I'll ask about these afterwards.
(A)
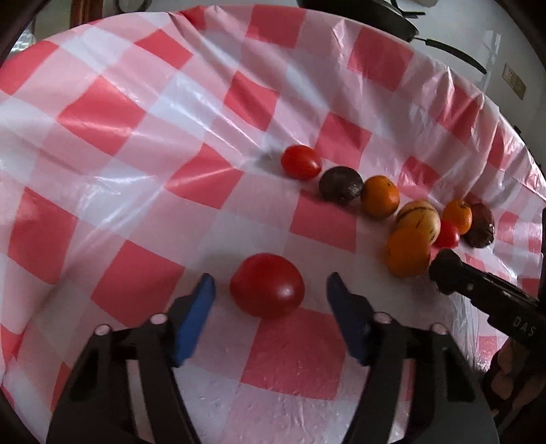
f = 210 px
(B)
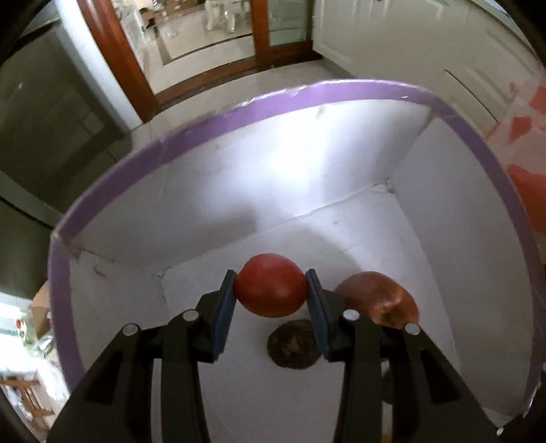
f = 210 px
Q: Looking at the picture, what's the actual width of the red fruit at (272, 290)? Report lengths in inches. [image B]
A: 1.4 inches
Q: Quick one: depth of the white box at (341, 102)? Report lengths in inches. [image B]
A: 3.7 inches
